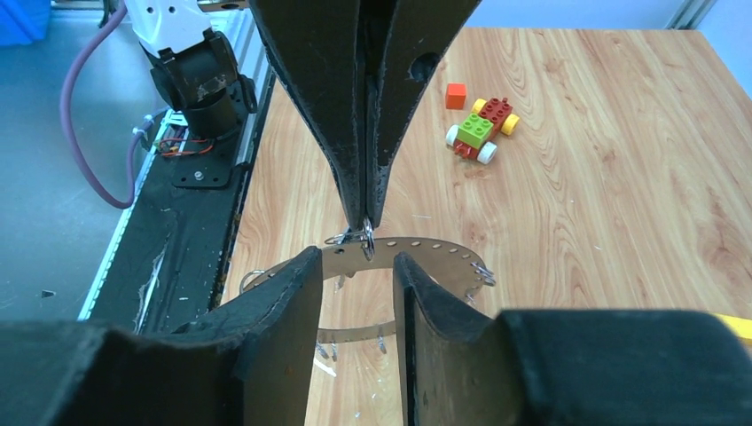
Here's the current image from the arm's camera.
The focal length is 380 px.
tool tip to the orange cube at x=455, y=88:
445 mm
